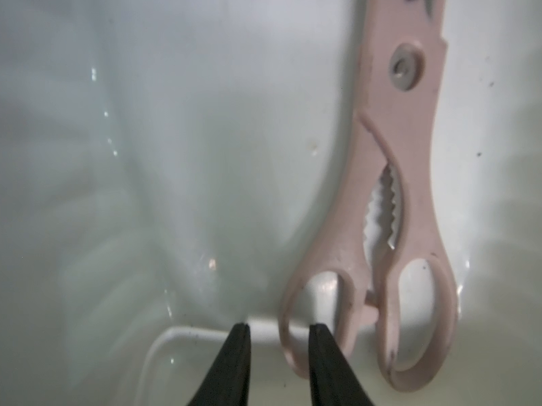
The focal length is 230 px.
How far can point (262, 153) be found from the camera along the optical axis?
0.078 meters

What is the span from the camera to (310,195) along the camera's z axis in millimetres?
83

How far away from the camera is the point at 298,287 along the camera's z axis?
92 mm

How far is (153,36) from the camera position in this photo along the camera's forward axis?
0.223 ft

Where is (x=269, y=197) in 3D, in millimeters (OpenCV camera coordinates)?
(0, -2, 84)

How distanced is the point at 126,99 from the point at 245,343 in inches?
3.45

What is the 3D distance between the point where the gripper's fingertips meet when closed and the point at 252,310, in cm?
1.5

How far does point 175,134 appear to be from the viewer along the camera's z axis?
75 millimetres

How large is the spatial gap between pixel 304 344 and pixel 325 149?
3.09 inches

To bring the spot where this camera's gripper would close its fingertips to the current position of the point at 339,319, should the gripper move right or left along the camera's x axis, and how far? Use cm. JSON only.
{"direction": "right", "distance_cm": 2.5}

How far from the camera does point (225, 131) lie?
0.246 ft

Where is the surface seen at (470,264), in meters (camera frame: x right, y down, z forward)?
(0.084, 0.024, 0.092)

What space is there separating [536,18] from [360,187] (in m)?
0.068

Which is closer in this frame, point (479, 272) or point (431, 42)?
point (431, 42)

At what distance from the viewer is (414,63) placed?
6.9cm

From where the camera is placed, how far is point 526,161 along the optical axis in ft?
0.249

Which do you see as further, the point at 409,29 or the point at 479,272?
the point at 479,272

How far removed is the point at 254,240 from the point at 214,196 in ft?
0.072

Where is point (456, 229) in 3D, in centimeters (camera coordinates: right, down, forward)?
(7.4, 1.0, 8.7)

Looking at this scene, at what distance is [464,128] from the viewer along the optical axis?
0.248 ft

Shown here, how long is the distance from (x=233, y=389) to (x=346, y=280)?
0.169 feet

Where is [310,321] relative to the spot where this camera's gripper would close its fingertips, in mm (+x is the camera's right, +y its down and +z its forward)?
(13, -4, 2)

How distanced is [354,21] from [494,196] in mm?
77
